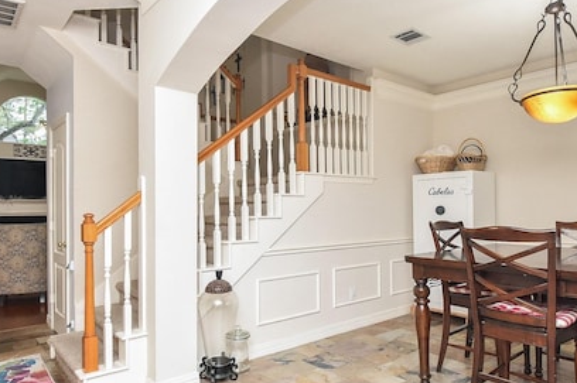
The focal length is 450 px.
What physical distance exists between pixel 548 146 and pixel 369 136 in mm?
1730

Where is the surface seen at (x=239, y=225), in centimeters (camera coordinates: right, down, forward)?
(-40, 29, 377)

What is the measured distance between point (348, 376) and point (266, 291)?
0.97m

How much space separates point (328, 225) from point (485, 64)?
2247 mm

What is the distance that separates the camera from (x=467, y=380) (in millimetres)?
2862

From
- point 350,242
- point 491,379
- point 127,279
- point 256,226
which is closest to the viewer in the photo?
point 491,379

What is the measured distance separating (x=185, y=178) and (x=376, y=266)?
2.36 m

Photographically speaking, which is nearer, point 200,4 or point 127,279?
point 200,4

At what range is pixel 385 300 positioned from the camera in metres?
4.58

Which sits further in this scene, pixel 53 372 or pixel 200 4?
pixel 53 372

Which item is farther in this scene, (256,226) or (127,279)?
(256,226)

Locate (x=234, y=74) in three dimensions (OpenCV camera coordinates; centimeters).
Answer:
(-64, -140, 556)

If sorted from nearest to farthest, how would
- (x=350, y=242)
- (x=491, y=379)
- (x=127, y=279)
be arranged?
(x=491, y=379)
(x=127, y=279)
(x=350, y=242)

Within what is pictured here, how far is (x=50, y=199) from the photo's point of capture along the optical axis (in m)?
4.66

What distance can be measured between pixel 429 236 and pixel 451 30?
78.2 inches

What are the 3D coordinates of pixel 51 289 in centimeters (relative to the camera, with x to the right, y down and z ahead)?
(-234, 98, 461)

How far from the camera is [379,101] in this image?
15.1 ft

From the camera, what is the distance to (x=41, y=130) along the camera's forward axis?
10.3 metres

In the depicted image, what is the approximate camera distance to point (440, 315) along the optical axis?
14.9 feet

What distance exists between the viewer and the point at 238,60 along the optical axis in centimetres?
574

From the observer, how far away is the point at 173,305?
2909 mm

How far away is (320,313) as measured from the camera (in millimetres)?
3988

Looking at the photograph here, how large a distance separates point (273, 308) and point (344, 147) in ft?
5.41
